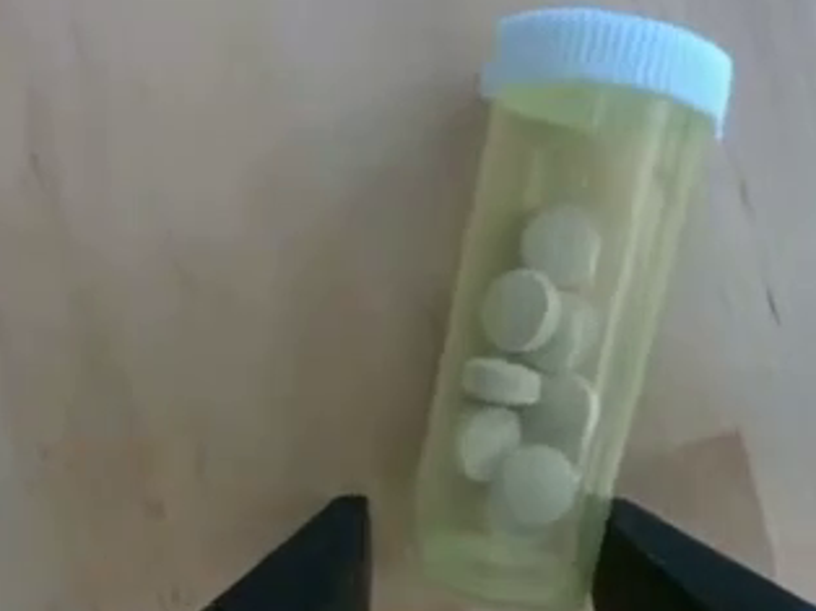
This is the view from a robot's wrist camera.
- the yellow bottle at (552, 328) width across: 23 mm.
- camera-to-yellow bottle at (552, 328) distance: 92 mm.
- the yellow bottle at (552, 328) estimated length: 64 mm.
